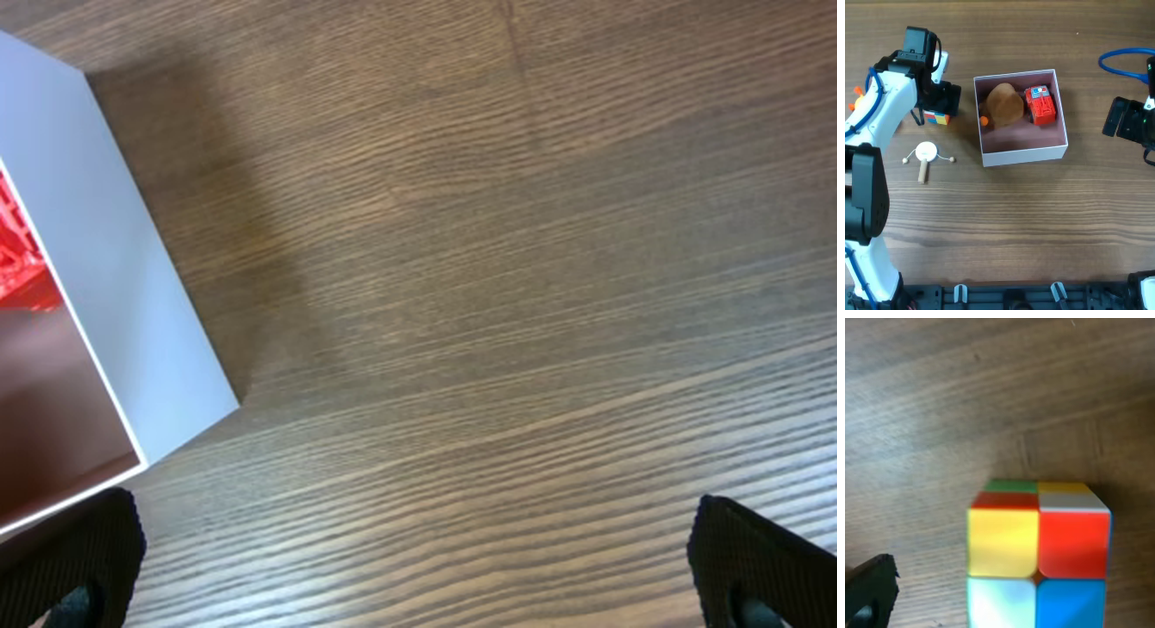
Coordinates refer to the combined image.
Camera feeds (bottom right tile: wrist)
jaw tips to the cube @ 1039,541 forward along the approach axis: 11 millimetres
